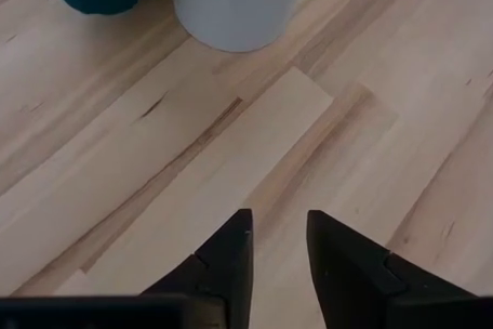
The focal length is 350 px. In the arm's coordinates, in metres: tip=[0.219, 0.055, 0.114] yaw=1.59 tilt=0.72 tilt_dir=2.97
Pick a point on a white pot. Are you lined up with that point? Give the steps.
White pot: at (232, 3)
Spot straight below the gripper: (233, 266)
Error right in the image ≈ -0.010 m
Error up in the image ≈ 0.152 m
Image right, in the arm's axes = (cos(yaw), sin(yaw)) = (cos(1.59), sin(1.59)) = (-0.019, 1.000)
Image up, in the arm's axes = (-sin(yaw), cos(yaw)) = (-1.000, -0.019)
Move = error right * image right + error up * image up = -0.010 * (-0.019, 1.000) + 0.152 * (-1.000, -0.019) = (-0.152, -0.013) m
Goal = tip + move = (0.219, 0.055) + (-0.152, -0.013) = (0.067, 0.042) m
Length of the move = sqrt((-0.152)^2 + (-0.013)^2) = 0.153 m
Lined up (within 0.02 m)? 0.153 >= 0.02, so no
